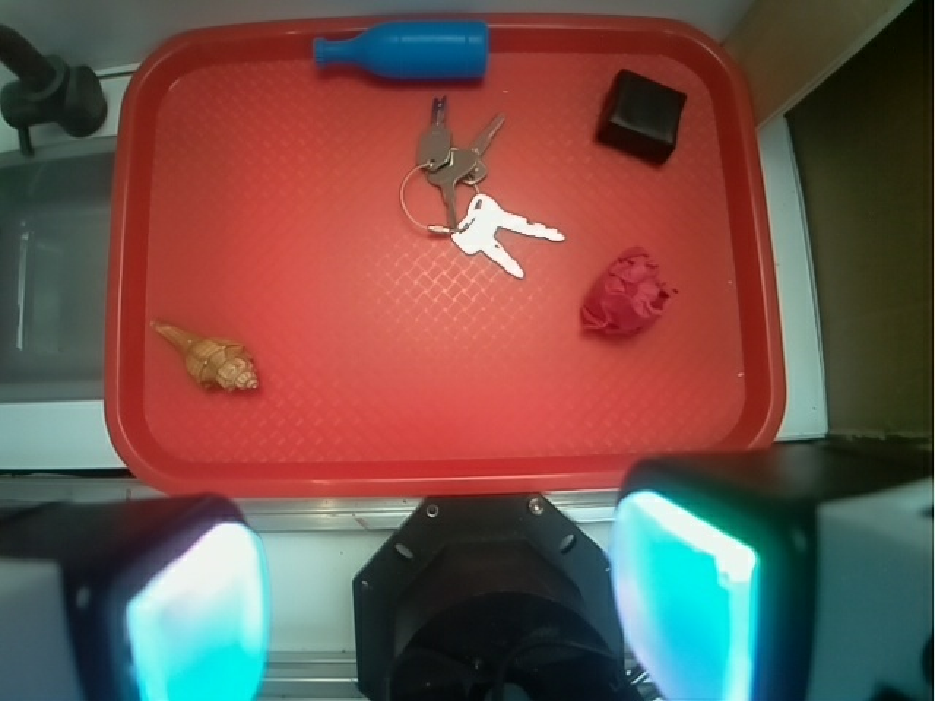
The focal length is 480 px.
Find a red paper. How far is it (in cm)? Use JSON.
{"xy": [627, 292], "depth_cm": 29.4}
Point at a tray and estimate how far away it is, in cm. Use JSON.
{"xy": [439, 469], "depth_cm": 29.0}
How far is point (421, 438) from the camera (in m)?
0.30
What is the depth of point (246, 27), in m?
0.31
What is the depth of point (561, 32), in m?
0.31
